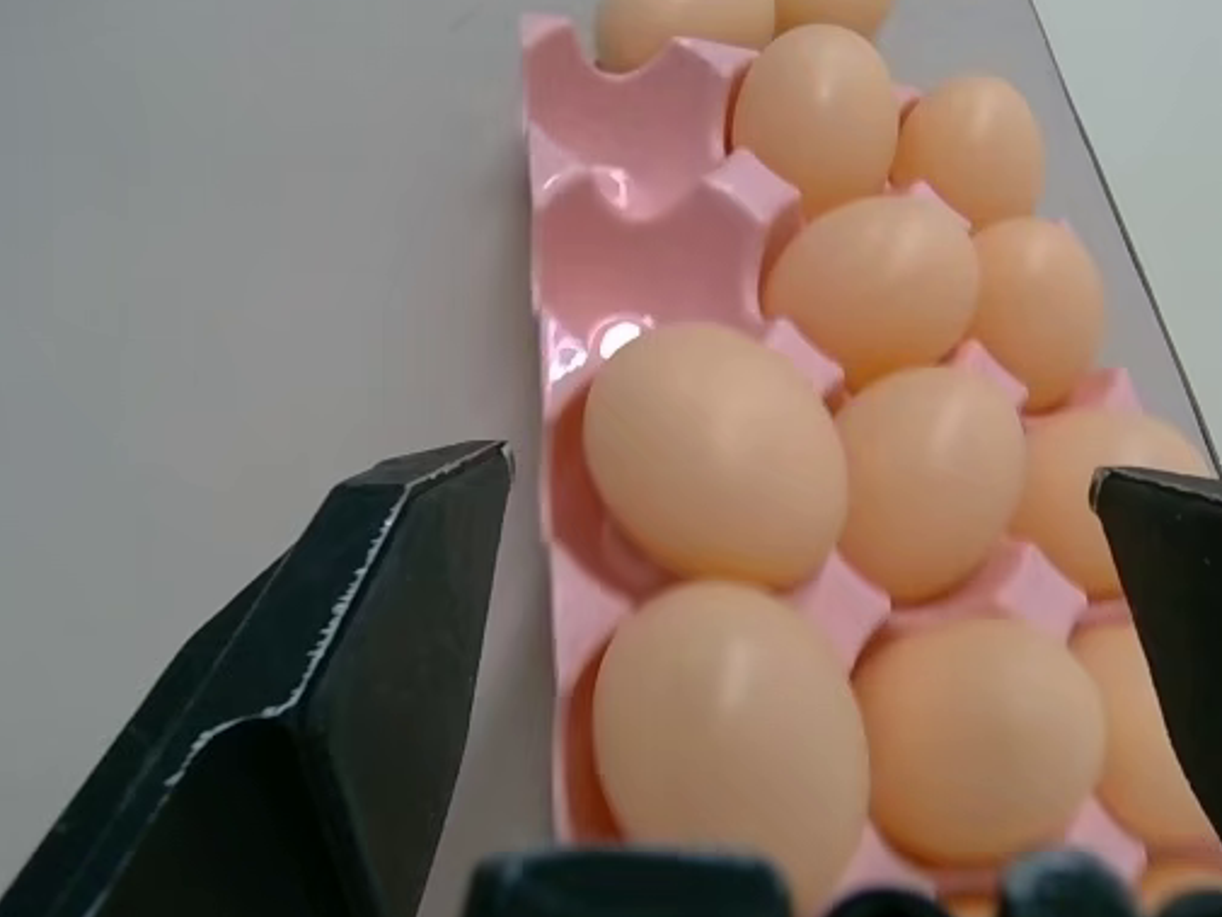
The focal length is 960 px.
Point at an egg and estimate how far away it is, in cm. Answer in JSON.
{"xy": [715, 460], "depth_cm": 15.0}
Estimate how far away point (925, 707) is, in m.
0.155
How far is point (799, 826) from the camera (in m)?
0.131
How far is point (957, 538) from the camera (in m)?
0.172
